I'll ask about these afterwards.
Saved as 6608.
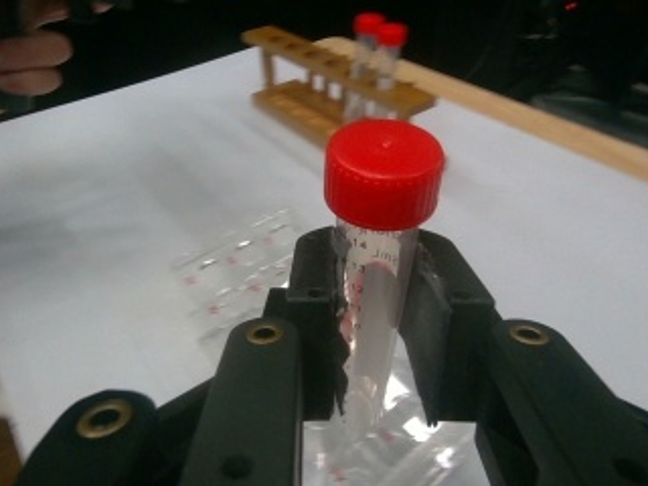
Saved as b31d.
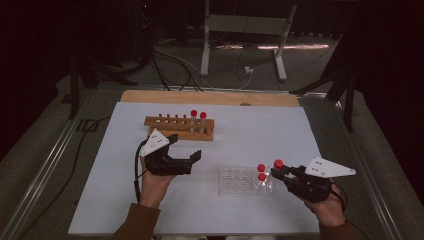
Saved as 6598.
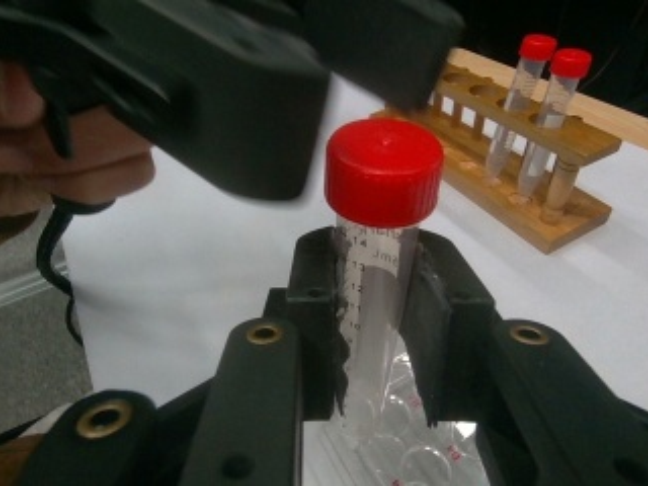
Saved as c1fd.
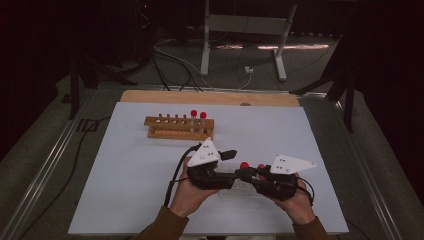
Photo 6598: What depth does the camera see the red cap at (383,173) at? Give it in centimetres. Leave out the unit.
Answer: 6.0
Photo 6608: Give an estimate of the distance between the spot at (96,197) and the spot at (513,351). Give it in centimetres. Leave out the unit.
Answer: 41.6
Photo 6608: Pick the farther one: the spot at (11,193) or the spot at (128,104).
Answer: spot at (128,104)
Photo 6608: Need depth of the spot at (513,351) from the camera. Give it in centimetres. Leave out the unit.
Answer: 6.6
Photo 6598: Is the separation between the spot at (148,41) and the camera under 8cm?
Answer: Yes.
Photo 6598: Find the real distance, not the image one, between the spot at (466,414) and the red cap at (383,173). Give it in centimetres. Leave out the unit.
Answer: 4.8
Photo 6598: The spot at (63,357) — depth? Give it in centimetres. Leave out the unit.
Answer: 107.5
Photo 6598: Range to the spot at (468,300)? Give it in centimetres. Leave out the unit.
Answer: 7.2
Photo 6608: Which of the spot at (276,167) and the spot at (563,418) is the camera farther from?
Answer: spot at (276,167)
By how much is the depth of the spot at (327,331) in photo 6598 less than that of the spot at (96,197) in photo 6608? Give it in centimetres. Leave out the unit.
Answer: 33.1
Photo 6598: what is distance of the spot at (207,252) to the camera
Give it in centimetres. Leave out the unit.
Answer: 35.6
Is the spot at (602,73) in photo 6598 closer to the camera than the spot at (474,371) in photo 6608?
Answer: No.
